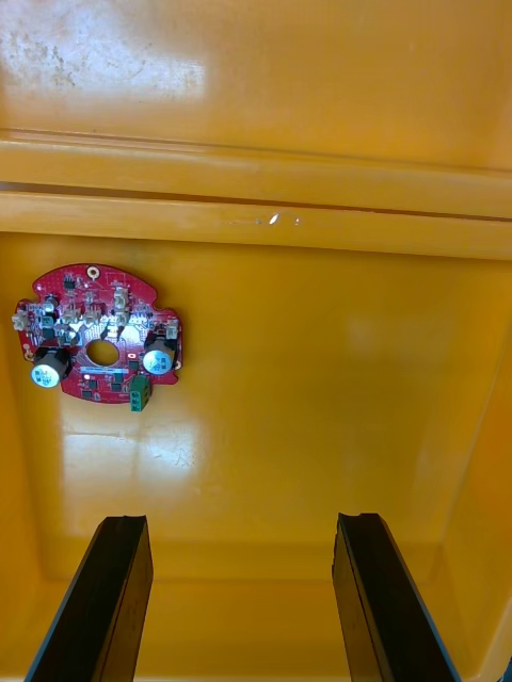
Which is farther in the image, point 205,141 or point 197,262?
point 197,262

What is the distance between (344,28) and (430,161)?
0.249 ft

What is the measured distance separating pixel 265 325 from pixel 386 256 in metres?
0.078

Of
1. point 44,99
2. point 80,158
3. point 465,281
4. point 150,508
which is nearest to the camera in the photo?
point 80,158

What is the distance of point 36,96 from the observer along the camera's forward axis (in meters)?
0.199

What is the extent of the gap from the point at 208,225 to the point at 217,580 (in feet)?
0.930

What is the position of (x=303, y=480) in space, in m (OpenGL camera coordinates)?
(0.040, -0.103, -0.287)

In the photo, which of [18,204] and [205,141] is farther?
[205,141]

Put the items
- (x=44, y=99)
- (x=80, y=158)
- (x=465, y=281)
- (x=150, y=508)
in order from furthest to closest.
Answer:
(x=150, y=508), (x=465, y=281), (x=44, y=99), (x=80, y=158)

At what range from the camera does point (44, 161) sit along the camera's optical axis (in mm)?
151

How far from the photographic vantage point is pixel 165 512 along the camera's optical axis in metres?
0.295

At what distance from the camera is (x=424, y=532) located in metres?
0.310

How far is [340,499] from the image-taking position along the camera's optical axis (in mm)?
295

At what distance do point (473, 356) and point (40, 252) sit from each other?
0.258 metres

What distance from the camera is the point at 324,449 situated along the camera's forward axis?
0.278 metres

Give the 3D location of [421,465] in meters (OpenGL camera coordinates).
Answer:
(0.121, -0.092, -0.286)

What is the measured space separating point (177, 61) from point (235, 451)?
0.223 metres

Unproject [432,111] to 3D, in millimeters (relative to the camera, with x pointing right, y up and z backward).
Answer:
(93, 109, -206)

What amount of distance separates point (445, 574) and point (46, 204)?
14.00 inches

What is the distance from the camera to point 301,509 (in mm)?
298

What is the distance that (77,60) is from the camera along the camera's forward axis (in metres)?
0.193

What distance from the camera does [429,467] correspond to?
28.7 centimetres

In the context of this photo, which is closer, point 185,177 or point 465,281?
point 185,177
